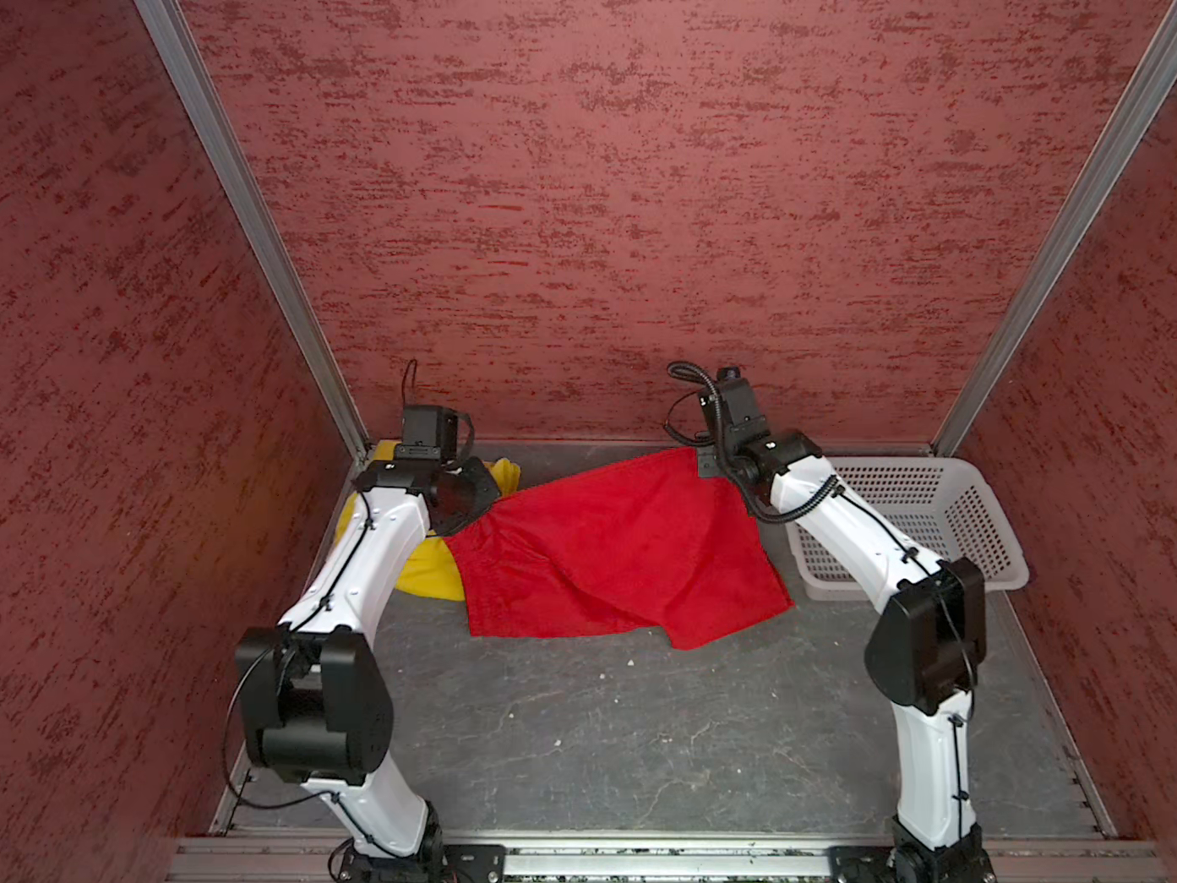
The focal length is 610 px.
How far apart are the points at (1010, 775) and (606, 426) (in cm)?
87.3
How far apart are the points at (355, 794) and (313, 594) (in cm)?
17.8
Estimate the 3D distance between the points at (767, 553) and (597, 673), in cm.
34.5
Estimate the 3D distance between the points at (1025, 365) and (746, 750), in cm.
79.8
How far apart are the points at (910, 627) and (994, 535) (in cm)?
60.3
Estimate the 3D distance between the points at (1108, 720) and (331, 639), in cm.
100.2
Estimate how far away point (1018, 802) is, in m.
0.822
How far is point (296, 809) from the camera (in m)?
0.805
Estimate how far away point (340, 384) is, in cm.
114.8
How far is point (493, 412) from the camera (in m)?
1.212
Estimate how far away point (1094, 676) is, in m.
0.881
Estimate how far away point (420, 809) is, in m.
0.654
